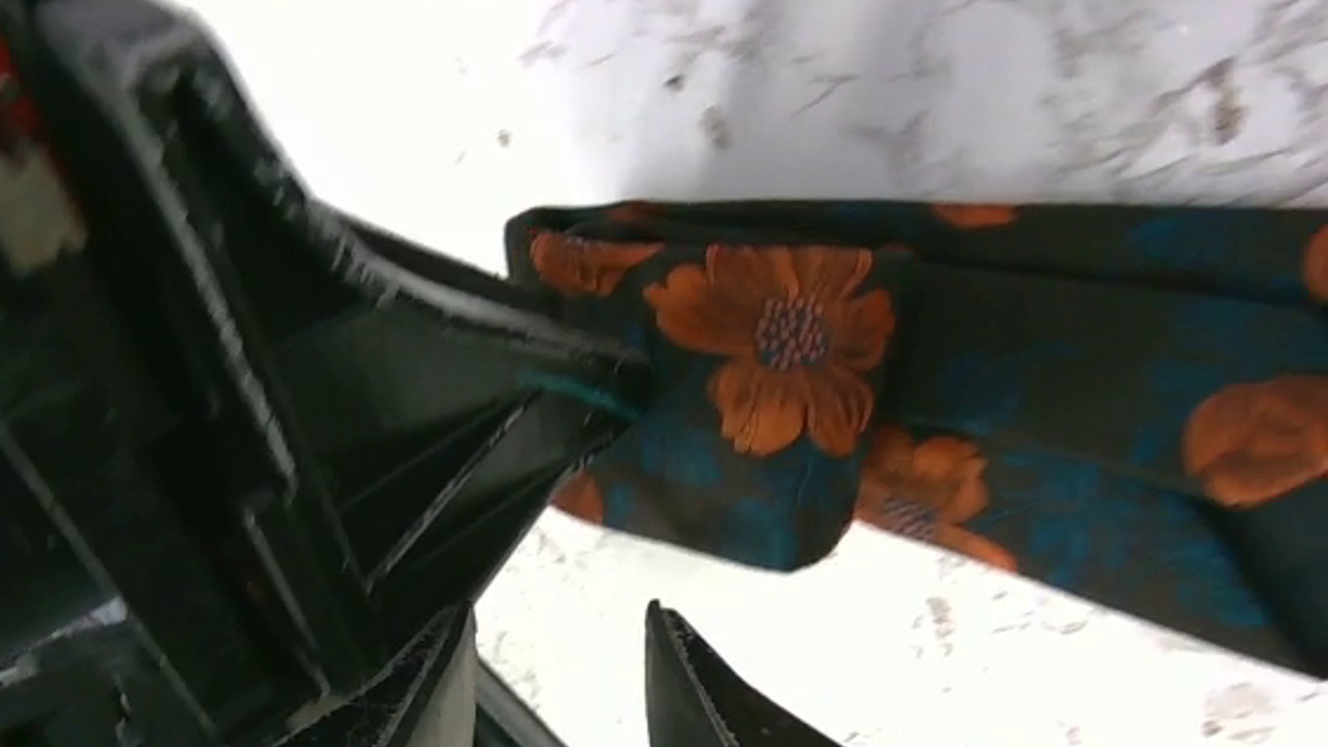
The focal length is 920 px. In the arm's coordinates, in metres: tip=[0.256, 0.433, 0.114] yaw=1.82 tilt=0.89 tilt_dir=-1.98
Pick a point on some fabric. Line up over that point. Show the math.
Fabric: at (1074, 397)
Where the gripper would land: (728, 541)
Gap right in the picture ≈ 0.046 m
Gap up in the picture ≈ 0.030 m
Picture right, in the arm's axes = (cos(yaw), sin(yaw)) = (cos(1.82), sin(1.82)) = (-0.247, 0.969)
Picture up, in the arm's axes = (-sin(yaw), cos(yaw)) = (-0.969, -0.247)
Move = gap right × picture right + gap up × picture up = 0.046 × (-0.247, 0.969) + 0.030 × (-0.969, -0.247) = (-0.040, 0.037) m
Goal = tip + move = (0.256, 0.433) + (-0.040, 0.037) = (0.216, 0.470) m
Distance to move = √((-0.040)² + 0.037²) = 0.054 m
Already lined up (within 0.02 m)? 0.054 ≥ 0.02, so no
